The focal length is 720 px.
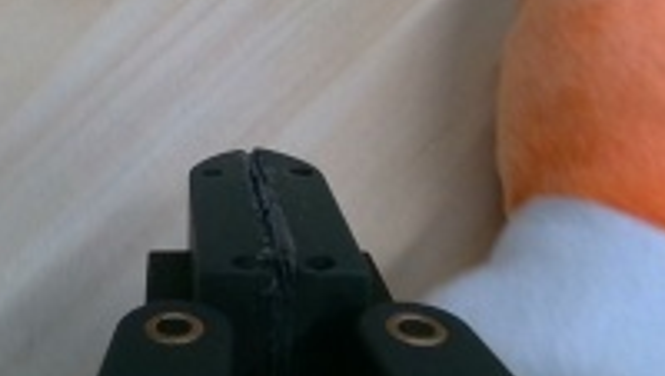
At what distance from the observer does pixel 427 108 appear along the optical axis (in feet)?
0.543

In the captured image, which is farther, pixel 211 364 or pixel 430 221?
pixel 430 221

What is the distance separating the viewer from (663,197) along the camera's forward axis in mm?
122

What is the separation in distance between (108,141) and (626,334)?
9.7 cm

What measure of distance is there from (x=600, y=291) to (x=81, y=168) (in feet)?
0.302

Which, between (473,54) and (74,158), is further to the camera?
(473,54)

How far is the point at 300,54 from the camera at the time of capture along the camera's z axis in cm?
16.3

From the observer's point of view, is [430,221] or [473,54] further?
[473,54]

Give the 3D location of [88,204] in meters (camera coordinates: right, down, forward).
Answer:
(-0.047, 0.003, 0.134)

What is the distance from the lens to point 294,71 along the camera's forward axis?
0.161 m

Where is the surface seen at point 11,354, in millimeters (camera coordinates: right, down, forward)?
(-56, 29, 118)

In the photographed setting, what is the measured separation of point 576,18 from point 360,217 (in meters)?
0.053

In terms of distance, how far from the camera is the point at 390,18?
174mm

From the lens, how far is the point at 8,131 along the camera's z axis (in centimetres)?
13.6

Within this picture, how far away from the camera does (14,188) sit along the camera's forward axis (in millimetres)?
131

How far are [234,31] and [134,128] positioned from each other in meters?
0.034

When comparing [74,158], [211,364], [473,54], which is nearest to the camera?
[211,364]

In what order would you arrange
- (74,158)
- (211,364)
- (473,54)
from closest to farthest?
(211,364) < (74,158) < (473,54)

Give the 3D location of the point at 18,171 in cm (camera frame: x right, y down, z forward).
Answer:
(-6.2, -0.3, 13.3)

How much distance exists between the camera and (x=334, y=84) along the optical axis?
162mm

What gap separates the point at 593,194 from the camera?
12.5 cm

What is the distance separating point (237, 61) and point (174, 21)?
17 millimetres

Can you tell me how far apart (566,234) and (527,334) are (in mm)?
35
